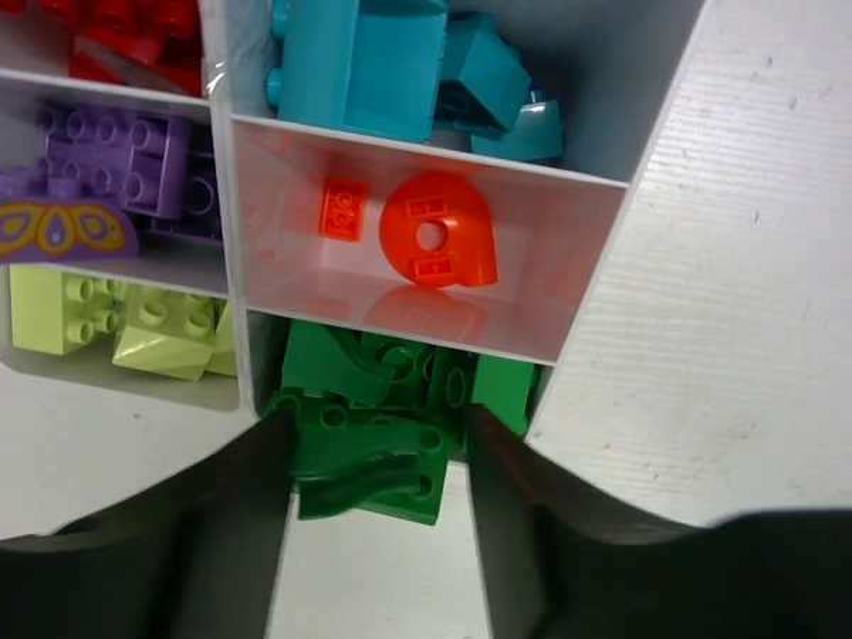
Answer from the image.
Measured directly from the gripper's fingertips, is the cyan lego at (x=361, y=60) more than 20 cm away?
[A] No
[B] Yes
[A] No
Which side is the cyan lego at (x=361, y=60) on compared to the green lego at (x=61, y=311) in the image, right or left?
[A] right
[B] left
[A] right
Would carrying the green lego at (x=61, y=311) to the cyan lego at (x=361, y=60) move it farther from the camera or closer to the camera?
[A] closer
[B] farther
[A] closer
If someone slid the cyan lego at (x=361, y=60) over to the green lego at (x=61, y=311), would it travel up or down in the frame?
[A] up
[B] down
[B] down
